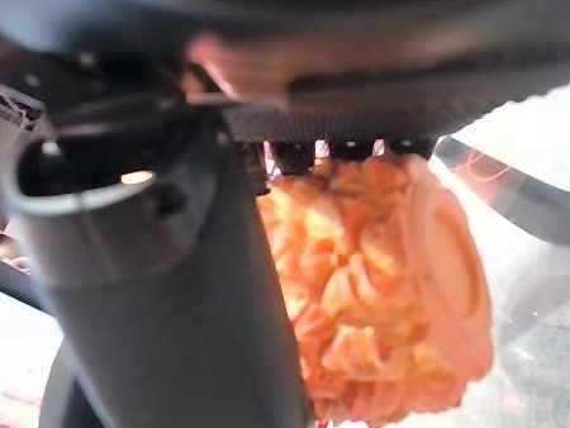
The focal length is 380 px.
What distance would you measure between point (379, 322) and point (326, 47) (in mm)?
60

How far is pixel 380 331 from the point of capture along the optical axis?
85mm

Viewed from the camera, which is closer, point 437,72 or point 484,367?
point 437,72

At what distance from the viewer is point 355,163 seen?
10.0cm

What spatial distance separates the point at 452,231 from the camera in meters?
0.10

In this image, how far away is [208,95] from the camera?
0.179ft

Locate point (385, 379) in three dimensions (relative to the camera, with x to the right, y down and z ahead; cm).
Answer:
(2.3, 3.7, 8.2)

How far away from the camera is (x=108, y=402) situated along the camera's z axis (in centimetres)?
5.9

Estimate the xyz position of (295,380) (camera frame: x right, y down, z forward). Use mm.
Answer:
(2, 32, 72)

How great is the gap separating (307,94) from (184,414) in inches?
2.13

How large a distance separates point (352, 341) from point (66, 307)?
0.06 m

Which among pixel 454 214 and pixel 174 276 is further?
pixel 454 214

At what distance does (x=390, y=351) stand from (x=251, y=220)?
0.155 ft

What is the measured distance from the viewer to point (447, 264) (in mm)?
93

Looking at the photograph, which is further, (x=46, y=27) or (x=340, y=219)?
(x=340, y=219)

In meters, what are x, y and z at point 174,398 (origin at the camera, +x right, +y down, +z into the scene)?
(-0.018, 0.030, 0.061)

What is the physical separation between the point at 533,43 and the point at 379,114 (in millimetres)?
22

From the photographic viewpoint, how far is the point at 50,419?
0.580 feet

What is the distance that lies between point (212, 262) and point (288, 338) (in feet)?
0.08

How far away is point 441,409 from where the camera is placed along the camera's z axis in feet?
0.28

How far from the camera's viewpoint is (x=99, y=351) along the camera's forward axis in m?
0.06
